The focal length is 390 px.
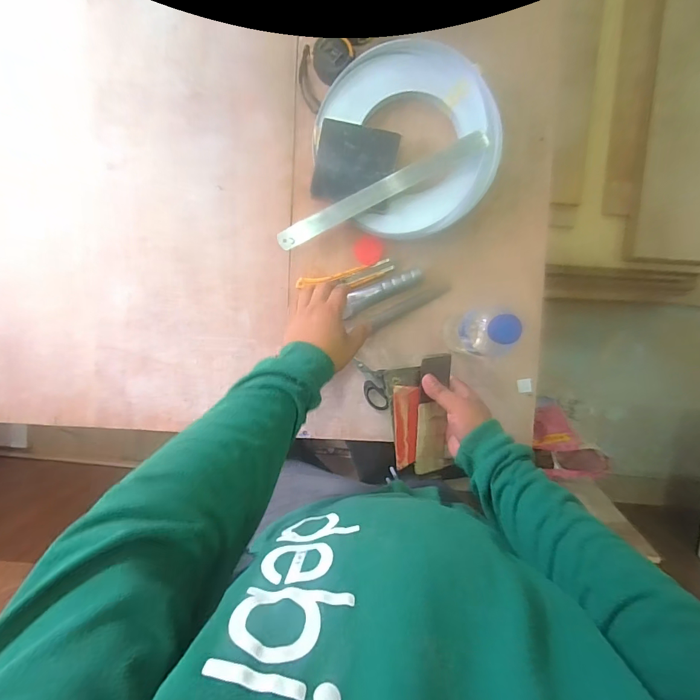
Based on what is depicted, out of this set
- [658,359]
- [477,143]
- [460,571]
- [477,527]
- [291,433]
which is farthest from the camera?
[658,359]

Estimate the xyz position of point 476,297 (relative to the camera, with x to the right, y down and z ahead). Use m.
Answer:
(0.187, -0.077, 0.576)

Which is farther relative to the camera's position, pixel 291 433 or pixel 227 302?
pixel 227 302

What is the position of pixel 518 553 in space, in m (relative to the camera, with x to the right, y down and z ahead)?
(0.171, 0.206, 0.394)

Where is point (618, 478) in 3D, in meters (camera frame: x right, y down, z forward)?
(0.826, 0.396, 1.194)

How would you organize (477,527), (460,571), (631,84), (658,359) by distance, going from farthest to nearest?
(658,359) → (631,84) → (477,527) → (460,571)

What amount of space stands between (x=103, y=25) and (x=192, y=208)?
0.300m

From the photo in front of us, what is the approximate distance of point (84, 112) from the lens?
572mm

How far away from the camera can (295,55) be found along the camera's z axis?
56.9cm

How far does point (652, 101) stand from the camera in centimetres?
82.7

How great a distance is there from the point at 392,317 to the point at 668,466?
1.028m

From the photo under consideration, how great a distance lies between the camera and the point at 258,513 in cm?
36.4

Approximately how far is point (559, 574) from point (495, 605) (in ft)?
0.488

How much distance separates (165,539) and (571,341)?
114.1cm

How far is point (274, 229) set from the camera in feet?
1.938

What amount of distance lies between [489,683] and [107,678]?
7.16 inches

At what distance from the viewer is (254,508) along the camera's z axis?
1.162 ft

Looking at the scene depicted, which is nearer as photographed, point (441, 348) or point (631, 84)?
point (441, 348)

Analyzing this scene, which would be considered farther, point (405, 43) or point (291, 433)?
point (405, 43)

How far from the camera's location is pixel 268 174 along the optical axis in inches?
23.01

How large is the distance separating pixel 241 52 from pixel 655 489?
1445 mm

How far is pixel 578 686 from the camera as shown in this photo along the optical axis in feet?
0.636

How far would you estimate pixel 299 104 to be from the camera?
573 millimetres
